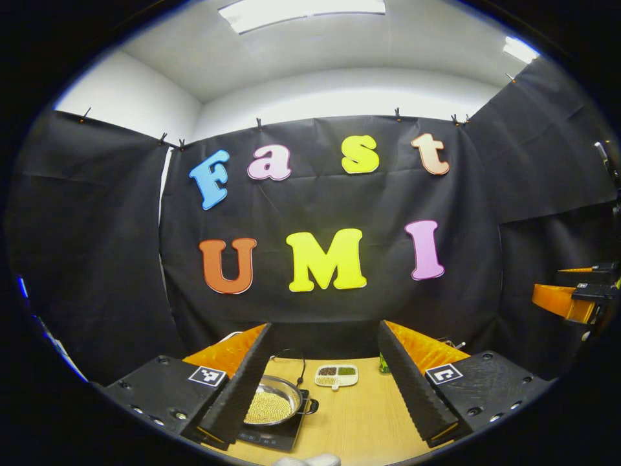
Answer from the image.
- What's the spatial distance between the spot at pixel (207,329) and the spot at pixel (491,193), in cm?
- About 163.4 centimeters, straight-line.
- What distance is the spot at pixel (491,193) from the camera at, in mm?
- 720 millimeters or so.
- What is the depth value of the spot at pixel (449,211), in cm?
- 78.7 centimeters or so.
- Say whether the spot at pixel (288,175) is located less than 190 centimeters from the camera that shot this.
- Yes
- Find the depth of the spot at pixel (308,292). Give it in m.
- It's about 0.855 meters away.
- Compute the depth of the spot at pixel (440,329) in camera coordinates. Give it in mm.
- Around 710 millimeters.
